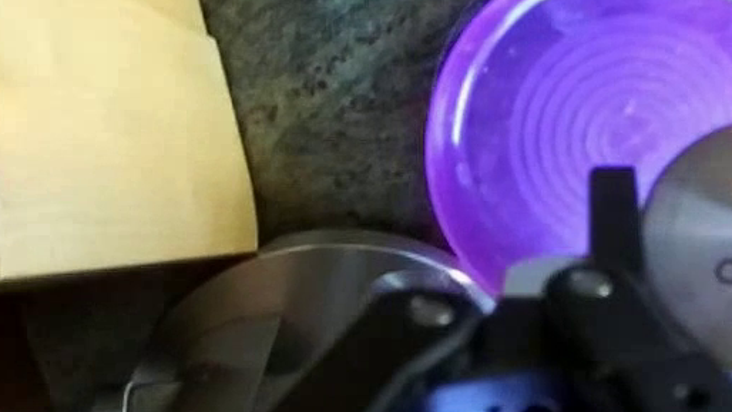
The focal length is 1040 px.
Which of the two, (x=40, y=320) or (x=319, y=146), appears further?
(x=40, y=320)

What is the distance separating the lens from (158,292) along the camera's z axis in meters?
0.510

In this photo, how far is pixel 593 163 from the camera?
0.462 m

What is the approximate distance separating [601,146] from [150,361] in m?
0.216

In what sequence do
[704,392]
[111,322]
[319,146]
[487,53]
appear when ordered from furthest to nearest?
[111,322] → [319,146] → [487,53] → [704,392]

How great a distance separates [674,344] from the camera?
0.341 feet

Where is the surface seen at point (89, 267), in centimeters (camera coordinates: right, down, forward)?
(-7.2, 1.6, 30.4)

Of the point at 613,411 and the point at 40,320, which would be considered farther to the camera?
the point at 40,320

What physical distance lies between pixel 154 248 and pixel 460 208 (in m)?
0.154

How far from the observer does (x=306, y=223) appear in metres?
0.491

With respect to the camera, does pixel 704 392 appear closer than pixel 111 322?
Yes

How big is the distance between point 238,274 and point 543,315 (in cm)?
36.0

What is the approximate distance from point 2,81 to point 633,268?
0.619ft

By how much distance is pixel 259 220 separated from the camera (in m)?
0.492

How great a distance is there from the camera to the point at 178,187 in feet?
1.266

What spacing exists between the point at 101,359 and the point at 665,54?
0.295m

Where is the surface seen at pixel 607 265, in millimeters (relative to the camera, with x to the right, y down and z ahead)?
(30, 8, 128)

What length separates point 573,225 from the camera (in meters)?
0.472

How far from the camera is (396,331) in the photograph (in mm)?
116

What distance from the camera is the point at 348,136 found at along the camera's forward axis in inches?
18.63

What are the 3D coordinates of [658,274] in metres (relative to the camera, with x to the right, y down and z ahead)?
(0.040, 0.010, 0.141)

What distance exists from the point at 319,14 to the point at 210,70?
0.167 ft

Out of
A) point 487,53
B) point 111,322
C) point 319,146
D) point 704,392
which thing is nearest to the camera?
point 704,392
